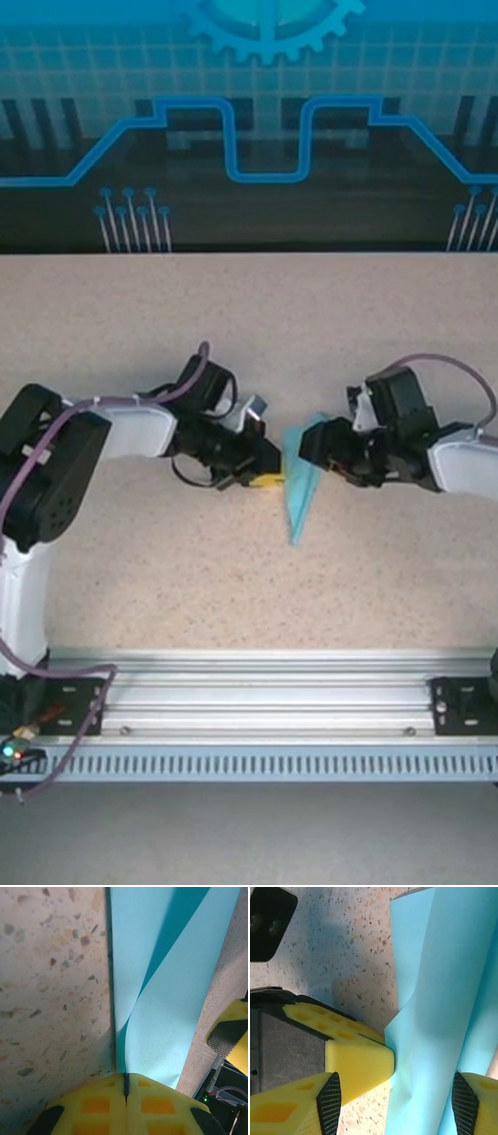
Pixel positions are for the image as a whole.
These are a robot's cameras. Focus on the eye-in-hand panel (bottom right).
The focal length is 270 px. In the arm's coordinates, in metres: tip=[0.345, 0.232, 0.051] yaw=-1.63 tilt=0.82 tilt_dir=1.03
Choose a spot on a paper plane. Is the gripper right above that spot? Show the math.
Paper plane: pixel (473, 957)
Where the gripper would land: (439, 1063)
Error right in the picture ≈ 0.013 m
Error up in the picture ≈ 0.045 m
Picture right, in the arm's axes = (cos(yaw), sin(yaw)) = (cos(-1.63), sin(-1.63)) = (-0.059, -0.998)
Picture up, in the arm's axes = (-sin(yaw), cos(yaw)) = (0.998, -0.059)
Move = error right · picture right + error up · picture up = 0.013 · (-0.059, -0.998) + 0.045 · (0.998, -0.059) = (0.044, -0.016) m
New position = tip + move = (0.345, 0.232) + (0.044, -0.016) = (0.389, 0.216) m
Length of the move = √(0.044² + (-0.016)²) = 0.047 m
Lined up (within 0.02 m)? 0.047 ≥ 0.02, so no
